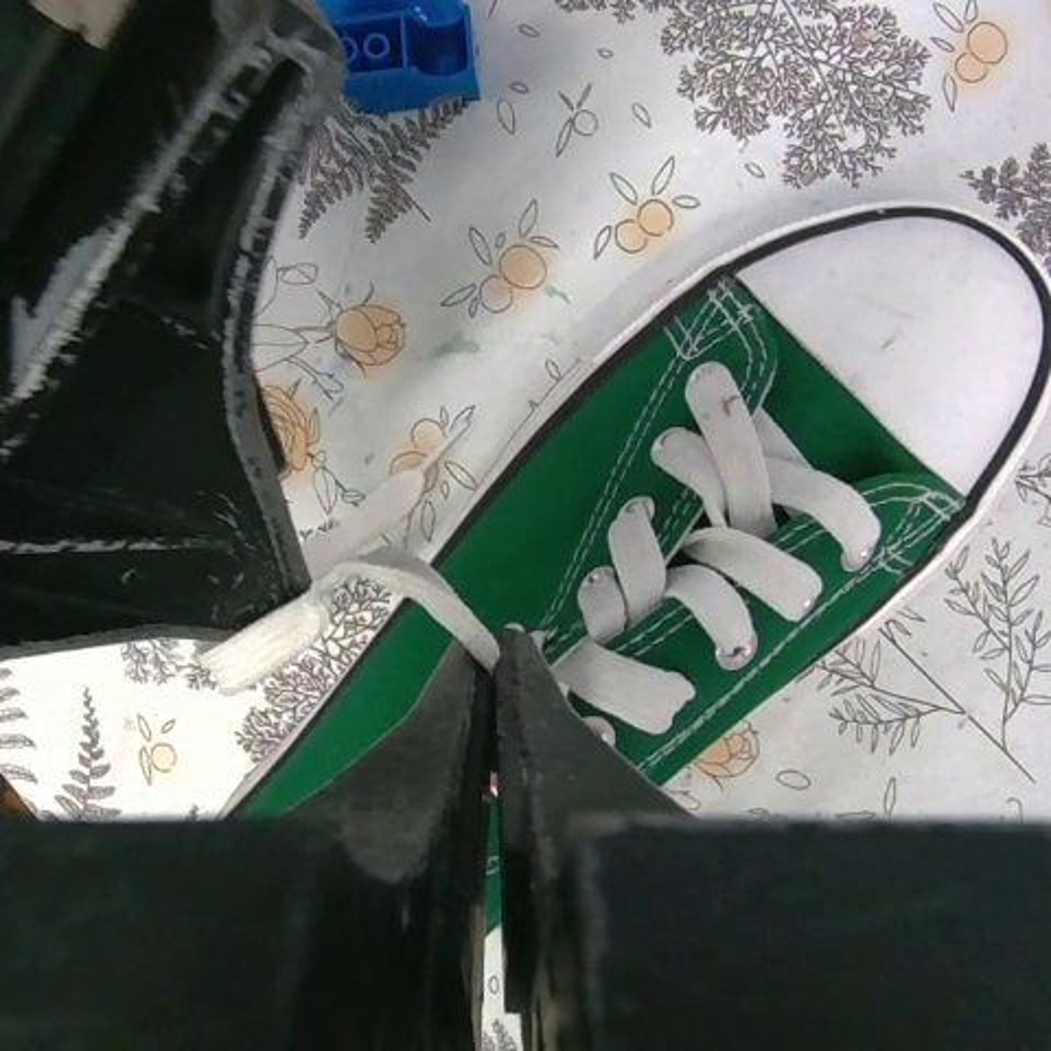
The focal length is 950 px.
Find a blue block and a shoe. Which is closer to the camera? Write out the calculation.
Blue block: pixel (410, 53), depth ≈ 23.6 cm
Shoe: pixel (765, 469), depth ≈ 19.1 cm
Comparison: 19.1 < 23.6
Closer to the camera: shoe
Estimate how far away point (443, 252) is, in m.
0.251
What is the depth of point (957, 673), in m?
0.239
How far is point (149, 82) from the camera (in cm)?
9.3
